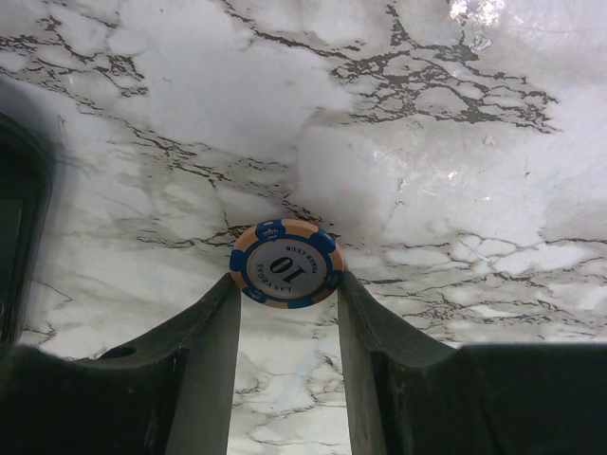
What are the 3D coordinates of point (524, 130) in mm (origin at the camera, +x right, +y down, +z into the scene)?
(67, -31, 113)

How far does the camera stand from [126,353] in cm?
7.1

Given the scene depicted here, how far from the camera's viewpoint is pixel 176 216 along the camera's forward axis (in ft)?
0.438

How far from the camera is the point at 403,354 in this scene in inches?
2.63

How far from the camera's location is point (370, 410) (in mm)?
70

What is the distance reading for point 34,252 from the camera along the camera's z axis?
134mm

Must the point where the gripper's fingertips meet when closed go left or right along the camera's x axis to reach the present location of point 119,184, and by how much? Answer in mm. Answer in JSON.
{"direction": "left", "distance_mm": 57}

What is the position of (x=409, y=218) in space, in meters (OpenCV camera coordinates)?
(0.037, -0.004, 0.133)

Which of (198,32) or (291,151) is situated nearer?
(198,32)

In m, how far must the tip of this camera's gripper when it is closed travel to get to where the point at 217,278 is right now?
0.030

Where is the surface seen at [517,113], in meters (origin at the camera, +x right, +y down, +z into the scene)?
(0.063, -0.035, 0.110)

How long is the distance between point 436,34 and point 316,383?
16.8 cm

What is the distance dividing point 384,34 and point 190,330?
0.090 meters

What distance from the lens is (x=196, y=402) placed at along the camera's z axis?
0.079m

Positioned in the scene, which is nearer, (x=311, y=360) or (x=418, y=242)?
(x=418, y=242)

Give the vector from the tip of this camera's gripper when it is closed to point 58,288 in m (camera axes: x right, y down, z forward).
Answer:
(-0.099, 0.005, 0.007)

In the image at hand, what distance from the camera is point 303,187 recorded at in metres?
0.126

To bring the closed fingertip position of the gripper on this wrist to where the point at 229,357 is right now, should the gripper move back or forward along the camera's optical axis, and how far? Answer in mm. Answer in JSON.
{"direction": "back", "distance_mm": 34}

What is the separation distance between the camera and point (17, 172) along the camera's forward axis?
105mm

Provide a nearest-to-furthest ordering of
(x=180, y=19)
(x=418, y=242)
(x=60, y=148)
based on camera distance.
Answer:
(x=180, y=19), (x=60, y=148), (x=418, y=242)

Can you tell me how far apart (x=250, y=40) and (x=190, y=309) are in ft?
0.245

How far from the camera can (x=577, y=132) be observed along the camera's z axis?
0.373 feet

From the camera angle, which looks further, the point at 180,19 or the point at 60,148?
the point at 60,148

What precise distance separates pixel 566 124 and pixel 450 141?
0.035m

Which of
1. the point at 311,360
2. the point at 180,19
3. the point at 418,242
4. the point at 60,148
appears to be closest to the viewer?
the point at 180,19

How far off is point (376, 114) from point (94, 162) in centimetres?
9.2
